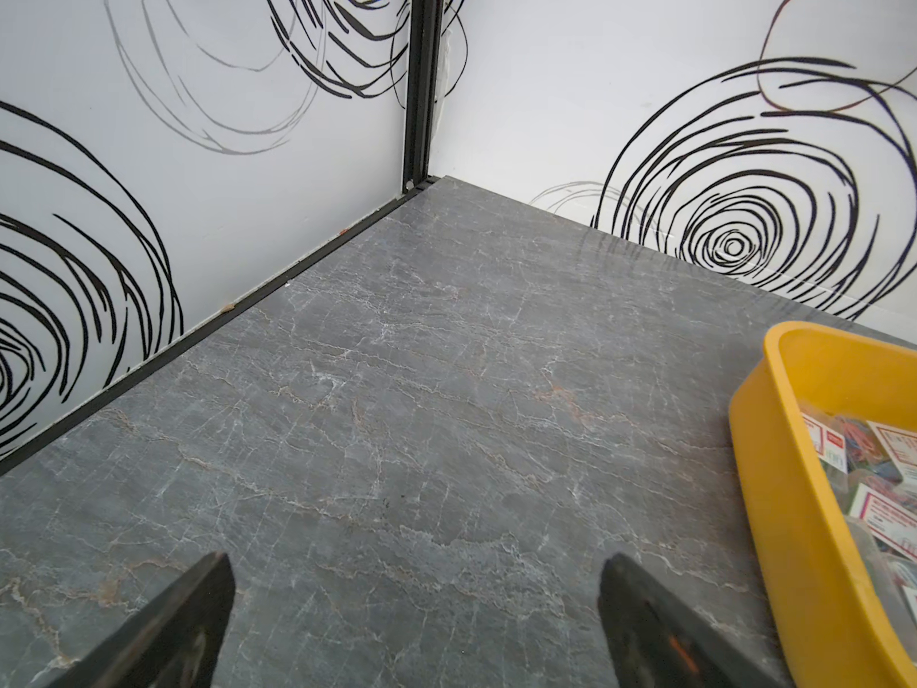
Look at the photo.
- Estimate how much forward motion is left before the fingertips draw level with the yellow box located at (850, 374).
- Close to 17.7 cm.
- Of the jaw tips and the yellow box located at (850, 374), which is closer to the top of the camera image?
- The yellow box located at (850, 374) is closer to the top edge than the jaw tips.
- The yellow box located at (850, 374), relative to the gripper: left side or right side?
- Right.
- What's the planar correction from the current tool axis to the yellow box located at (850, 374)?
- Move the gripper 31.3 cm right and 5.3 cm down.
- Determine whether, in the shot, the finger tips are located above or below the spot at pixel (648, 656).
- In the shot, the finger tips are above the spot at pixel (648, 656).
